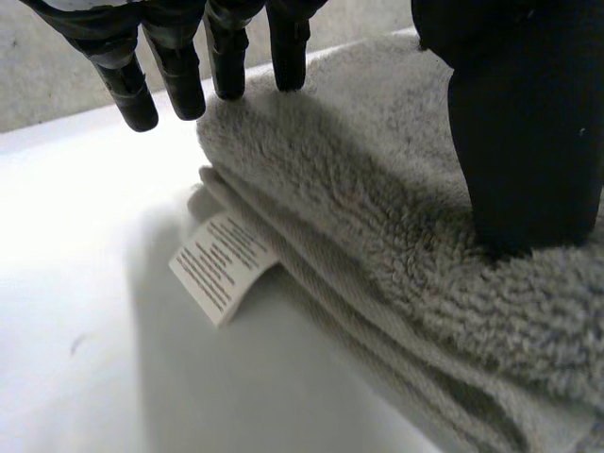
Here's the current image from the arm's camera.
Input: i need the depth for the spot at pixel (x=29, y=192)
In mm, please. Number only.
Output: 353
Input: what's the gap in depth from the spot at pixel (x=298, y=418) to the spot at pixel (x=70, y=244)
In mm, please. Number only.
Output: 98
Input: How far from the camera would you say the spot at pixel (x=176, y=250) is? In mm, please. Number only.
Output: 283
Input: The spot at pixel (x=57, y=137) is how far from the camera? In mm, please. Number only.
Output: 464
Input: Depth reading at the spot at pixel (x=233, y=92)? In mm, please. Number only.
Output: 288
Input: How far apart are the spot at pixel (x=298, y=418) and the spot at pixel (x=141, y=207) in real space, point to point? In mm, please. Number only.
Output: 226
Input: Find the depth of the spot at pixel (x=141, y=207). In mm, please. Number only.
Output: 325
